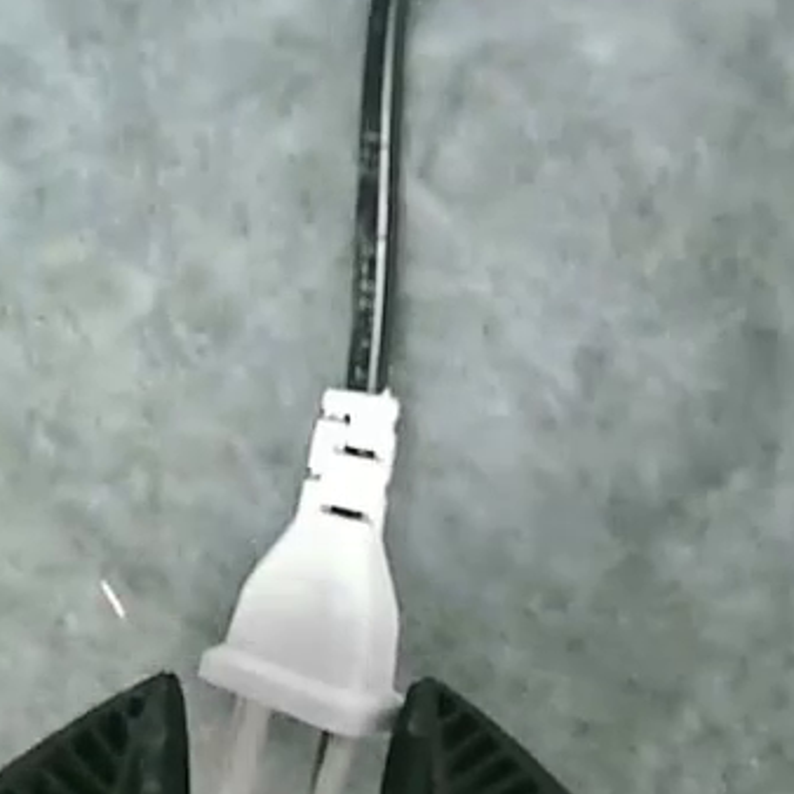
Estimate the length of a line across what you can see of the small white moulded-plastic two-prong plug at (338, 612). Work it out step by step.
Actual span ≈ 2.0 cm
Endpoints: (252, 572), (395, 639)
Span in pixels = √((395 - 252)² + (639 - 572)²) = 158 px
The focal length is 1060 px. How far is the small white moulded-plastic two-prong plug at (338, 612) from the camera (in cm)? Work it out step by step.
Distance from the camera = focal length × actual span / span in pixels = 1060 × 2.0 / 158 = 13.4 cm
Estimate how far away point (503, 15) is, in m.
0.117
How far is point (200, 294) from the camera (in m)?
0.123
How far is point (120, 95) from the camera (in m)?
0.116
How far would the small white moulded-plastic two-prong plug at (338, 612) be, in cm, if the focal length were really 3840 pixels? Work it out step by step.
Distance from the camera = focal length × actual span / span in pixels = 3840 × 2.0 / 158 = 48.6 cm
